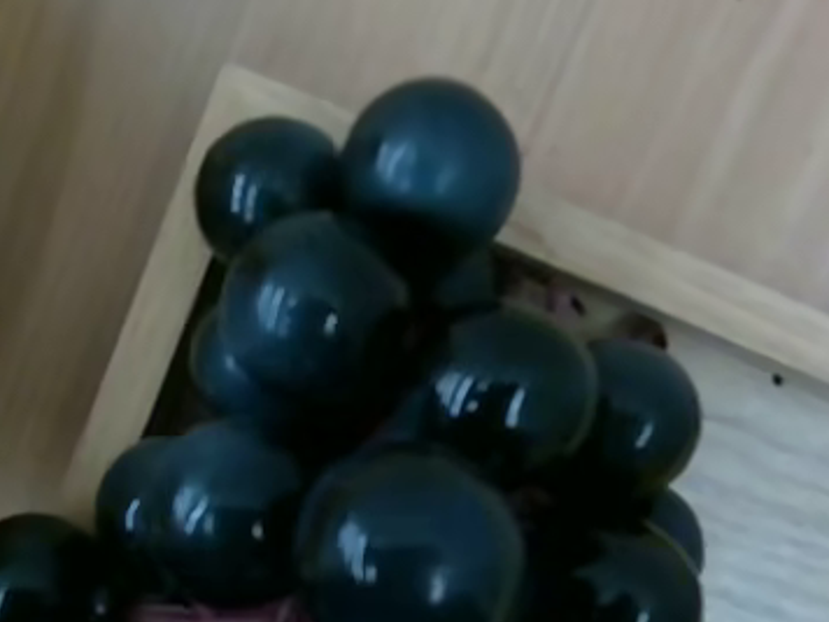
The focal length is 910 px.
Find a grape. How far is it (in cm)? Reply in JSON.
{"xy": [273, 168], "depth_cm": 11.0}
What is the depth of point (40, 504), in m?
0.158
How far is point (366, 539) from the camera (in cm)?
7.7
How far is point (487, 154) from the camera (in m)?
0.104
